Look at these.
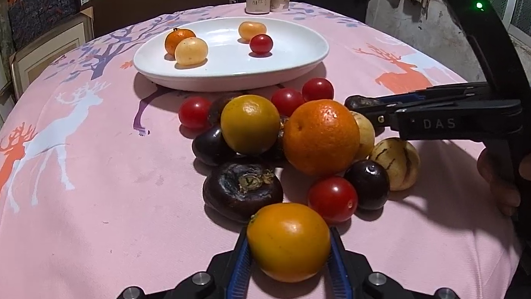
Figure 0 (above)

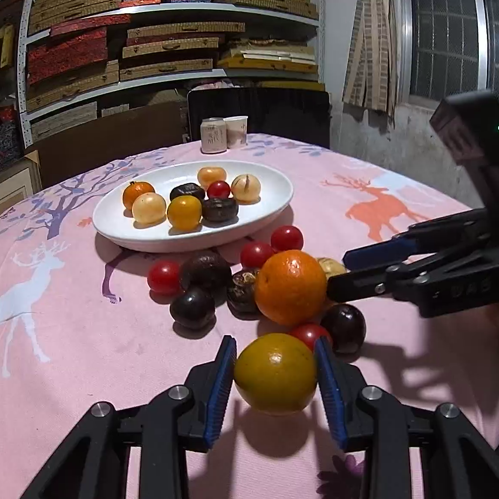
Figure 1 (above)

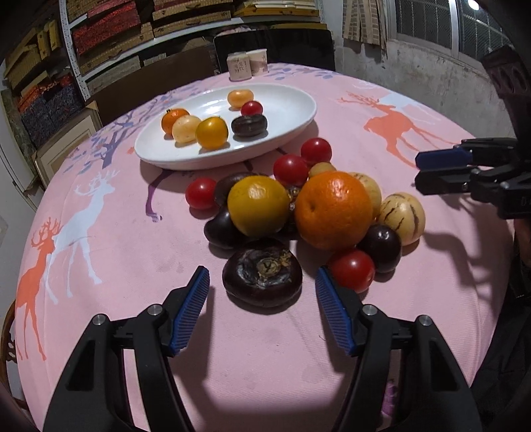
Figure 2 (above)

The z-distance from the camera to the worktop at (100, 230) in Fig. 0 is 11.6cm.
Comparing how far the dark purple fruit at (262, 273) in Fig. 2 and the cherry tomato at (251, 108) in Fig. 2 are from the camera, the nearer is the dark purple fruit.
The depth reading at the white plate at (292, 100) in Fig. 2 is 28.1cm.
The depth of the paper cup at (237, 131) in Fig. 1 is 61.0cm.
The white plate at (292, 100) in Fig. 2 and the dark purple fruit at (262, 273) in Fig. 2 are 27.9cm apart.
